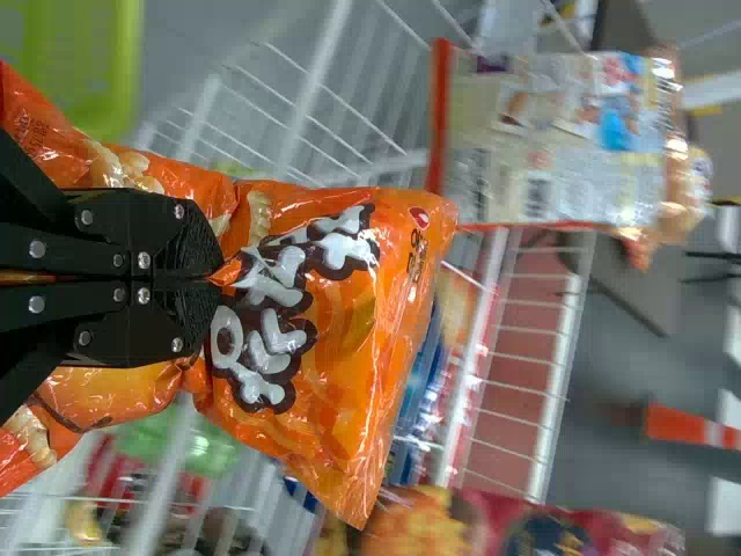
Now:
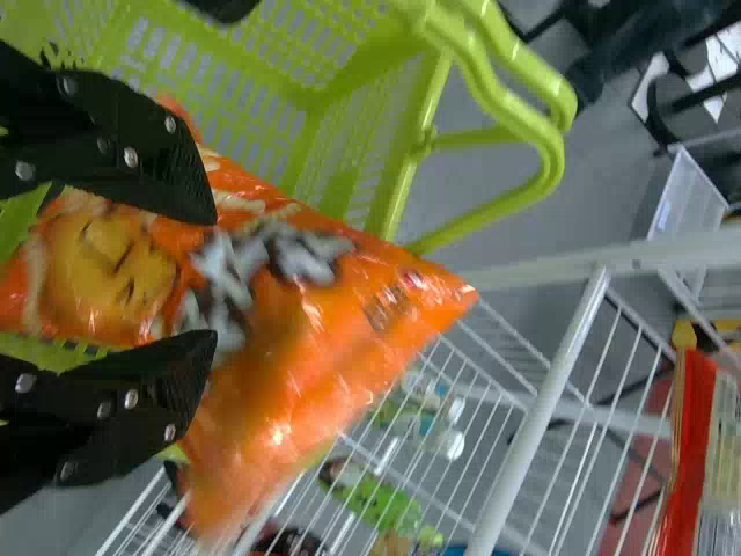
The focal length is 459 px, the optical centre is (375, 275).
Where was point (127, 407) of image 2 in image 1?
on the gripper
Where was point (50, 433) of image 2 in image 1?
on the gripper
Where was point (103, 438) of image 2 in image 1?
on the gripper
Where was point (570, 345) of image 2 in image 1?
[327, 33]
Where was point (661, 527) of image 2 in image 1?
[424, 184]
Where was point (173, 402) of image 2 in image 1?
on the gripper
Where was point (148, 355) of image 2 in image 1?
on the gripper
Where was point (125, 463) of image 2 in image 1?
on the gripper
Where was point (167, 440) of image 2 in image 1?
on the gripper
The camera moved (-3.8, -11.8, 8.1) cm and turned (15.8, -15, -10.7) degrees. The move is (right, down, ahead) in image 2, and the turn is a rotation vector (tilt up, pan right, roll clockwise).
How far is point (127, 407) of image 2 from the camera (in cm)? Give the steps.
Match in image 1: it moves with the camera, so can't triangulate
Depth by eye ≈ 11.9 cm
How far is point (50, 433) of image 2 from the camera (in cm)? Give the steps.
Match in image 1: it moves with the camera, so can't triangulate
Depth by eye ≈ 10.8 cm
